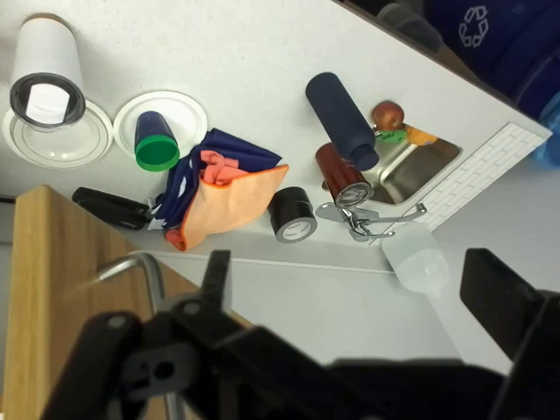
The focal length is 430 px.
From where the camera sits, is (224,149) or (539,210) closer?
(224,149)

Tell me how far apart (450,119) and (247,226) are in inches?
22.71

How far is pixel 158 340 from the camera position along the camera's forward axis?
0.110 m

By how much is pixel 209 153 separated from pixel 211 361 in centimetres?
78.2

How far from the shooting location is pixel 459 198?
4.372 ft

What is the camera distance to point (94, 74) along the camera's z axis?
0.683 metres

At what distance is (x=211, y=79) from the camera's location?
0.759 m

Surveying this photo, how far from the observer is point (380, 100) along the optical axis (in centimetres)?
93.9

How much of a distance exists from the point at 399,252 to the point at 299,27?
0.833 metres

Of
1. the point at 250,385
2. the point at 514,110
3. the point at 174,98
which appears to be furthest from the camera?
the point at 514,110

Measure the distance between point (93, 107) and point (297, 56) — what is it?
1.215 ft

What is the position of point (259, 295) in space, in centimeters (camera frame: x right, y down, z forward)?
(-5.1, 21.4, 106.9)

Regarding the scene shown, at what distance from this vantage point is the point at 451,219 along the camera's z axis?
146.4 cm

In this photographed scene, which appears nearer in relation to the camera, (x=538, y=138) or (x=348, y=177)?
(x=348, y=177)

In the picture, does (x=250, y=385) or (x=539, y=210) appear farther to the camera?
(x=539, y=210)

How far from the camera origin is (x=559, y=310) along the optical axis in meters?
0.116

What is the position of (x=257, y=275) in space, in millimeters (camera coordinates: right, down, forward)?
(-59, 169, 1109)

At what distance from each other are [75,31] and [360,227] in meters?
0.843

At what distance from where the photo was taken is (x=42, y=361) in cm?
15.0

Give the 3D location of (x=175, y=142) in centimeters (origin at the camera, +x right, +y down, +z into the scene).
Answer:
(-18.1, -11.6, 73.1)

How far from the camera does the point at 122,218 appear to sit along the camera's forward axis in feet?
3.054

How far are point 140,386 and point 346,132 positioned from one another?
0.676 m

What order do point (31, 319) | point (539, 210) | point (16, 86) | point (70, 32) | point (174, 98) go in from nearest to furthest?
point (31, 319)
point (16, 86)
point (70, 32)
point (174, 98)
point (539, 210)
